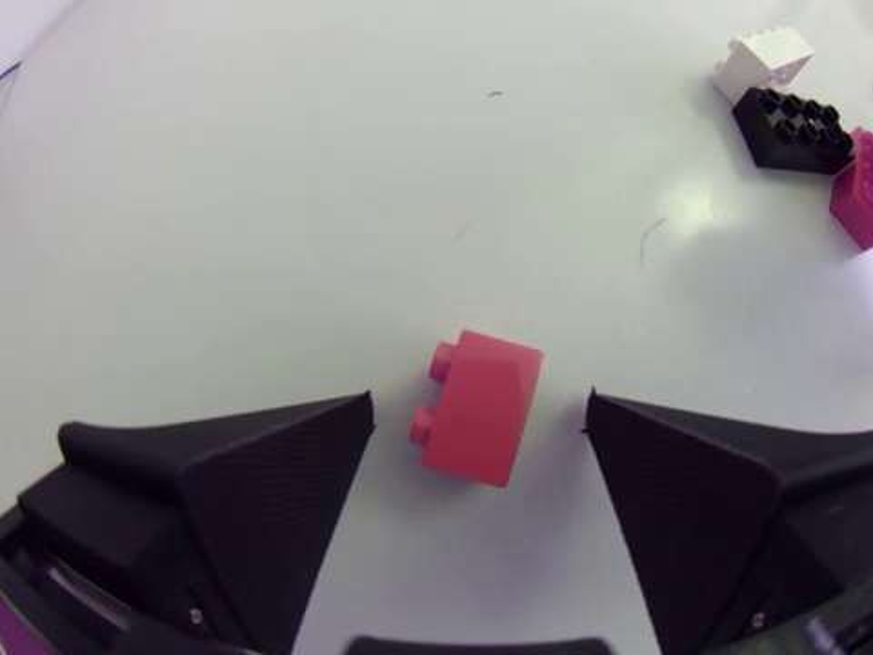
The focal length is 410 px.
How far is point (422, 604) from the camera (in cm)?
10.0
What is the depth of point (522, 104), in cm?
14.4
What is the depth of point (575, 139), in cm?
14.1
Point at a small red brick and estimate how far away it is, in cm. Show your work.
Pixel: (481, 408)
Edge pixels: (453, 476), (493, 338)
Size in the image = √((493 - 453)² + (476 - 338)²) = 144 px
True size ≈ 3.1 cm
Depth = focal length · true size / size in the image = 410 · 3.1 / 144 = 8.8 cm
